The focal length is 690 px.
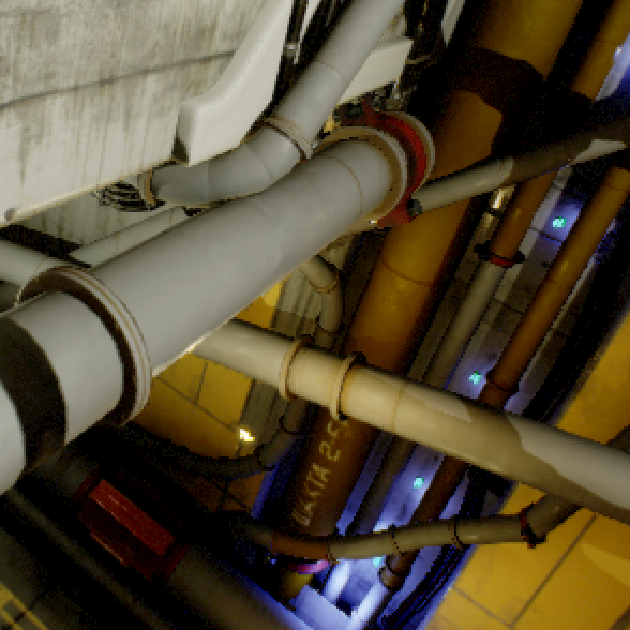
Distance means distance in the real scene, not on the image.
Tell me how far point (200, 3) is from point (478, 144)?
3.68 metres

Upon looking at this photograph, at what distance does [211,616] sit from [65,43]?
26.2 feet

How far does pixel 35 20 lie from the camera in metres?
1.92

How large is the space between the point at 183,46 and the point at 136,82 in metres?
0.29

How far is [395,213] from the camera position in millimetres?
4791

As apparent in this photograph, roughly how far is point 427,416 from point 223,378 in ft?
11.2

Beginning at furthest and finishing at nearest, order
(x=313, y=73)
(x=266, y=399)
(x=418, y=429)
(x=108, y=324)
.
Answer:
(x=266, y=399)
(x=418, y=429)
(x=313, y=73)
(x=108, y=324)

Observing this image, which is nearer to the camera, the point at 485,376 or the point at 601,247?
the point at 601,247

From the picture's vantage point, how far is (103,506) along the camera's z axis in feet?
29.7

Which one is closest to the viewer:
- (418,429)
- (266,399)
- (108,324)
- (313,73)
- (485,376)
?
(108,324)

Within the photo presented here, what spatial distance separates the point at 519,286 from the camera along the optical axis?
694 centimetres

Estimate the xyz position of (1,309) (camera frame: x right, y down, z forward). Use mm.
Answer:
(-4458, -89, 9296)

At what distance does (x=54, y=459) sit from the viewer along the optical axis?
369 inches

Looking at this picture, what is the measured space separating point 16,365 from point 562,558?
22.1ft

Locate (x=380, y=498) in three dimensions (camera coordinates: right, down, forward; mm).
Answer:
(676, 2018, 8422)

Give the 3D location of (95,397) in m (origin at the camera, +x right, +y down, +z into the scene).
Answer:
(-0.75, 0.27, 2.31)

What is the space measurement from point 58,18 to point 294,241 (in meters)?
1.65

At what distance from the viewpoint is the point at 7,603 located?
8.53m

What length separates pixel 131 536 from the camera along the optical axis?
8996mm

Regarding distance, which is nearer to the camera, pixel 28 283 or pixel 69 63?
pixel 69 63

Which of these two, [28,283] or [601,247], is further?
[601,247]

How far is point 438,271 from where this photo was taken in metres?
6.58

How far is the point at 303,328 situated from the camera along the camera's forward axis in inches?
308
